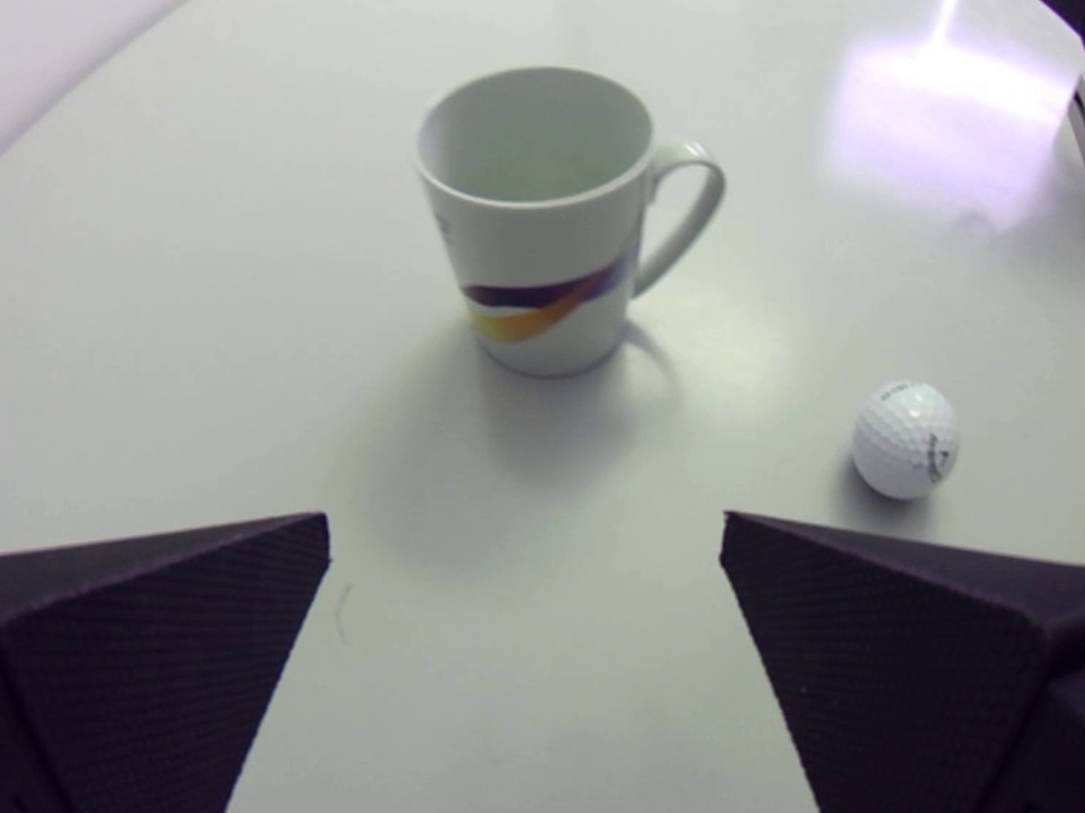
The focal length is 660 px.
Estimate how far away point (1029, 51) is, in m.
0.427
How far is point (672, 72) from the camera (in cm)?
39.4
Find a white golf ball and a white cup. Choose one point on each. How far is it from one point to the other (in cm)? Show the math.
White golf ball: at (904, 440), depth ≈ 19.9 cm
White cup: at (545, 166), depth ≈ 24.8 cm
Gap in the image plane ≈ 16.1 cm
Depth gap = 24.8 − 19.9 = 4.9 cm
Straight-line distance = √(gap in the image plane² + depth gap²) = √(16.1² + 4.9²) = 16.8 cm
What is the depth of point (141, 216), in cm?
36.4
